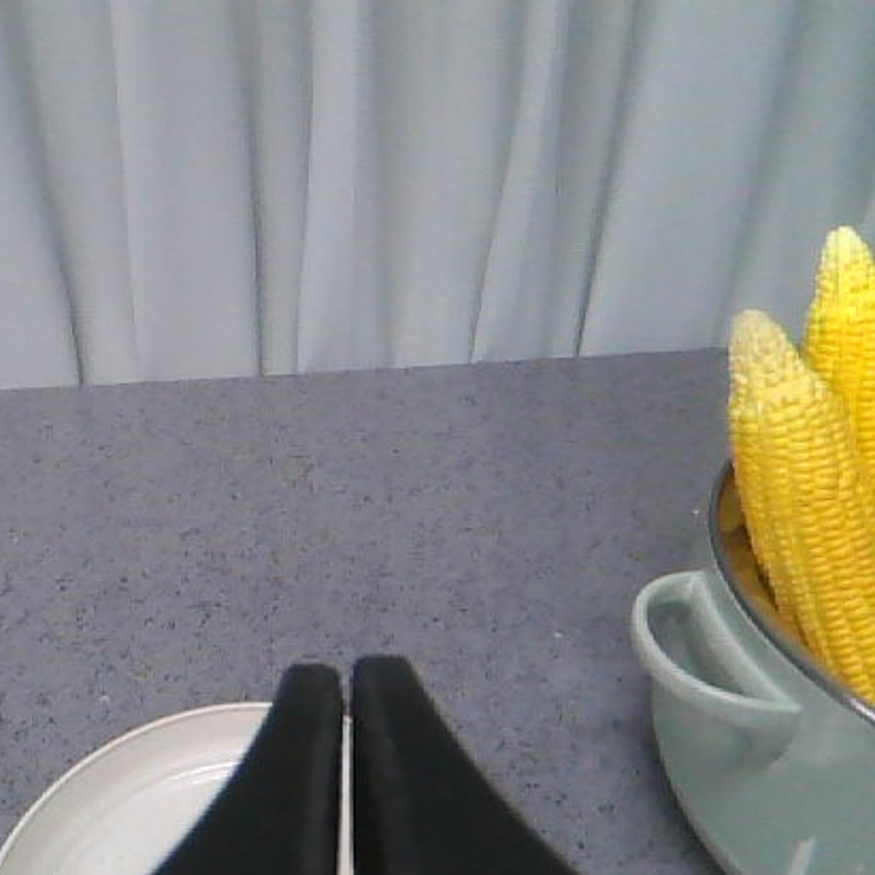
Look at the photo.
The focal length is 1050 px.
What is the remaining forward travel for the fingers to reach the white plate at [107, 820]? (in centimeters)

25.3

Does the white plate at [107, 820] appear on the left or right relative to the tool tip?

left

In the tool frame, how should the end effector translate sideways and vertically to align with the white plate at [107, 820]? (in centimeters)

left: 9.6 and down: 22.7

